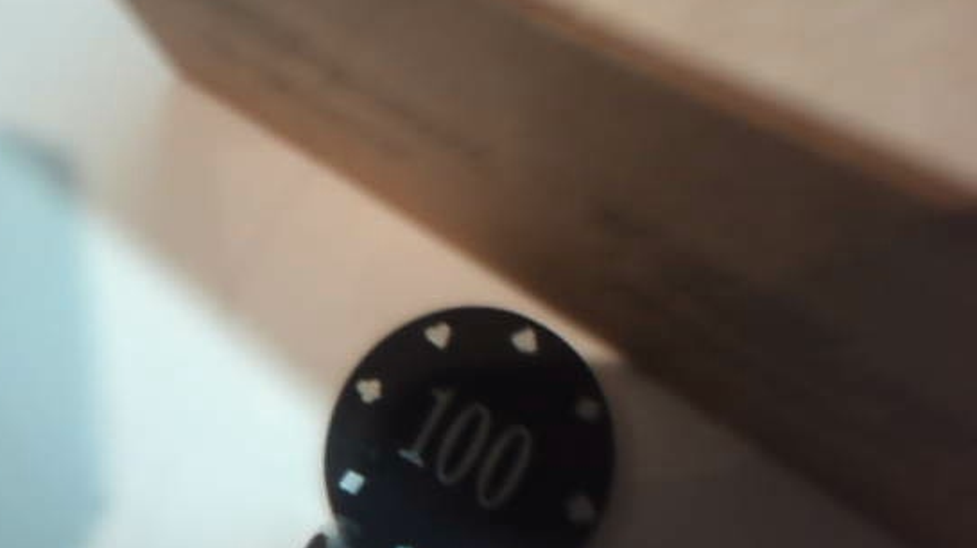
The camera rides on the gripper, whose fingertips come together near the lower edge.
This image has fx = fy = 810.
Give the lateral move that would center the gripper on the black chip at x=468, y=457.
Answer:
Right: 1.6 cm
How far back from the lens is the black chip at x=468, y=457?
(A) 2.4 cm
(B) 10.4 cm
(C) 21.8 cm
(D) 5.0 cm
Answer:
B
